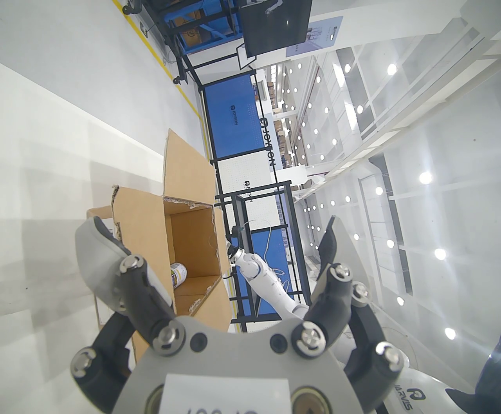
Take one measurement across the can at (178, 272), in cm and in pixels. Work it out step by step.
True size ≈ 5.9 cm
Edge pixels: (178, 262), (180, 284)
Size in the image = sqrt((180 - 178)^2 + (284 - 262)^2) = 22 px
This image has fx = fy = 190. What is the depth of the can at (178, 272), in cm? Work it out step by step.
Distance from the camera = focal length * true size / size in the image = 190 * 5.9 / 22 = 51.0 cm
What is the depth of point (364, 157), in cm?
449.3
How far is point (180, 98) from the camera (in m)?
2.61
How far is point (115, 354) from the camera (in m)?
0.07
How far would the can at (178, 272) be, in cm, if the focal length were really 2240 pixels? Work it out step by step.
Distance from the camera = focal length * true size / size in the image = 2240 * 5.9 / 22 = 600.7 cm
